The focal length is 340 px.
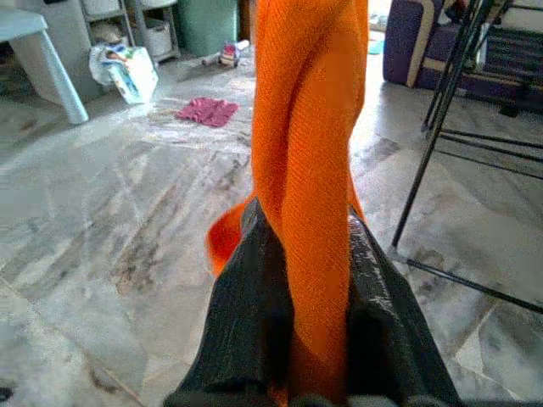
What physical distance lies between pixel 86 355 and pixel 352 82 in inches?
38.72

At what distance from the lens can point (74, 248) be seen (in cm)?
106.8

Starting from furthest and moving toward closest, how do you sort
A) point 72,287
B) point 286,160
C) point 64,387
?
point 72,287 > point 64,387 > point 286,160

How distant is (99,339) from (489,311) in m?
1.02

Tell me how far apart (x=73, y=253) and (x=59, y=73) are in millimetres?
893

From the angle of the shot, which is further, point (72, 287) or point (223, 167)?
point (223, 167)

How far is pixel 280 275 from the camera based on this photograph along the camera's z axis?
2.42 inches

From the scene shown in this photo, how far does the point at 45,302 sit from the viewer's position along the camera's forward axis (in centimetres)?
93.2

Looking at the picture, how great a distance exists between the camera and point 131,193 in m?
1.26

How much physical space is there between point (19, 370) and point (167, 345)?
0.34 metres

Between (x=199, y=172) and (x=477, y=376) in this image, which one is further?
(x=199, y=172)

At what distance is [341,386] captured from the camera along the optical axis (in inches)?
2.29

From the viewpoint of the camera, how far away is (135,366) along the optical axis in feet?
2.67

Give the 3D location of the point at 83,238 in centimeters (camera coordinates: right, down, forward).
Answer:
(-59.8, 12.2, 109.8)

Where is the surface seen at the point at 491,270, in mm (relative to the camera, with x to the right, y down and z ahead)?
(662, 212, 1031)

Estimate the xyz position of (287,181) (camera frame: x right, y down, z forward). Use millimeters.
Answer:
(3, -3, 59)

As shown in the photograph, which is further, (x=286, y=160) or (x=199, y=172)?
(x=199, y=172)

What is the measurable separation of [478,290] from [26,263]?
1.32 m

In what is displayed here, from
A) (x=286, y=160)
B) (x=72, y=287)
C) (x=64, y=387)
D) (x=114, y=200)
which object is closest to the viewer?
(x=286, y=160)

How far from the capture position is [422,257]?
1064mm

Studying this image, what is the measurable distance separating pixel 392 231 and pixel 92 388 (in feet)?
3.10

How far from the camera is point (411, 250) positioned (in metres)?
1.08

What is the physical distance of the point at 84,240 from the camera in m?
1.09
